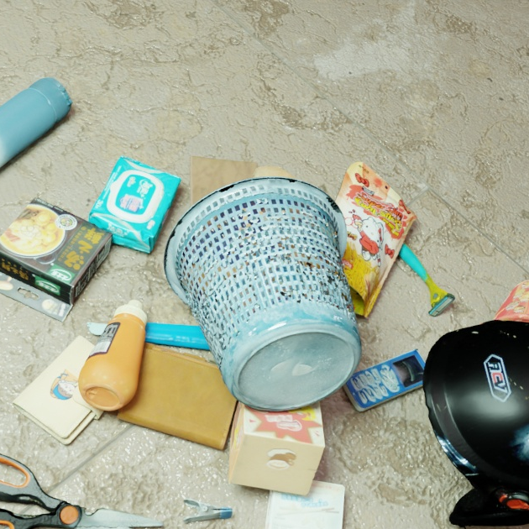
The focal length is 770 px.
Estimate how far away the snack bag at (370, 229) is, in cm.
107.5
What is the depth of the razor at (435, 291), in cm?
110.9
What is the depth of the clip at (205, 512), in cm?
86.7
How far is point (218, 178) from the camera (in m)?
1.093
